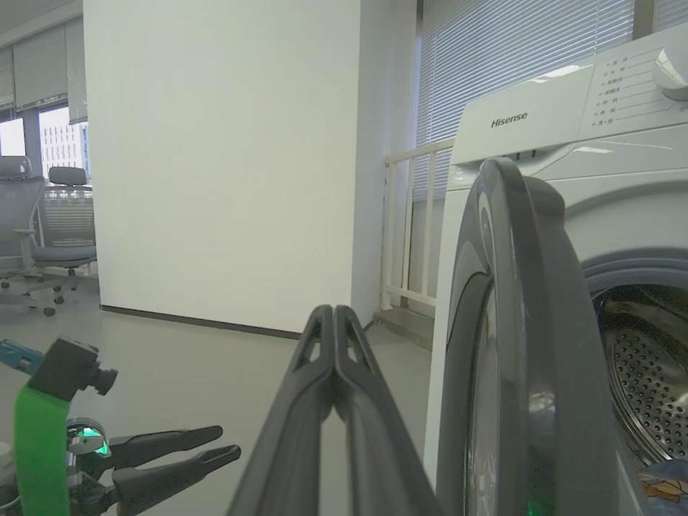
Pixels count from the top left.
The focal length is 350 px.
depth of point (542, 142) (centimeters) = 36.6
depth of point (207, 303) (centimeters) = 183.2
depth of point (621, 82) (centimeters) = 31.3
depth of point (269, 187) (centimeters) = 173.5
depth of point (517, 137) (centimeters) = 38.7
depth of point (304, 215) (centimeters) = 167.4
